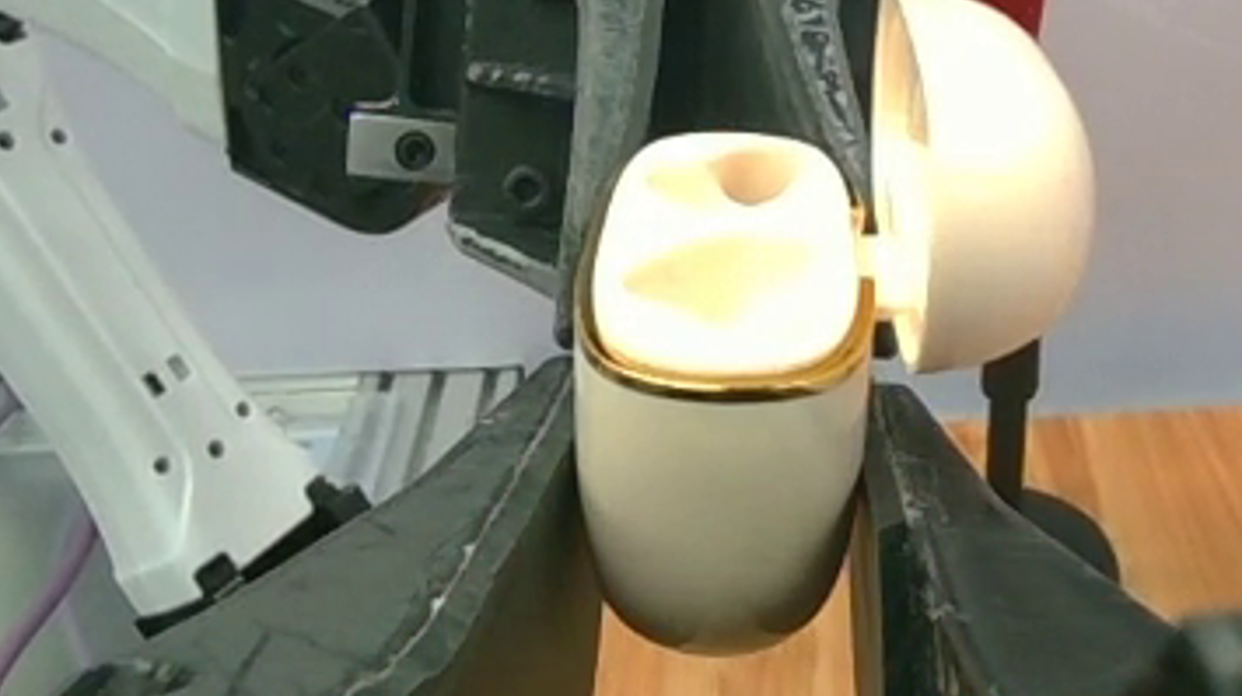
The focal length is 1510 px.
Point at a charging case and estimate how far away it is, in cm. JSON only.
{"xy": [746, 281], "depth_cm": 11.4}
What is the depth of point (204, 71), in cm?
35.4
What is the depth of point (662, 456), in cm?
10.8
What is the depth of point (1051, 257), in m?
0.118
